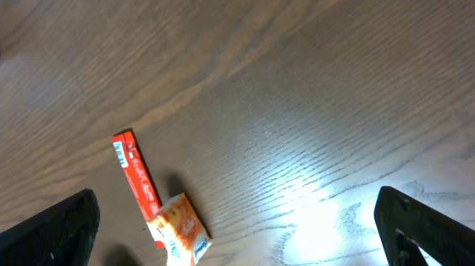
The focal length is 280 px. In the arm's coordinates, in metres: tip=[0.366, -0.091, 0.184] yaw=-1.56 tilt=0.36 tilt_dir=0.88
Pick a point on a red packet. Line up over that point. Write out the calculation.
Red packet: pixel (129, 157)
Where the gripper would land: (286, 111)
Offset right in the image ≈ -0.187 m
Offset up in the image ≈ -0.068 m
Image right, in the arm's axes = (cos(yaw), sin(yaw)) = (cos(-1.56), sin(-1.56)) = (0.011, -1.000)
Image up, in the arm's axes = (-sin(yaw), cos(yaw)) = (1.000, 0.011)
Move = offset right · image right + offset up · image up = -0.187 · (0.011, -1.000) + (-0.068) · (1.000, 0.011) = (-0.070, 0.186) m
New position = tip + move = (0.366, -0.091) + (-0.070, 0.186) = (0.296, 0.095) m
Length of the move = √((-0.070)² + 0.186²) = 0.199 m
Already lined up (within 0.02 m)? 0.199 ≥ 0.02, so no
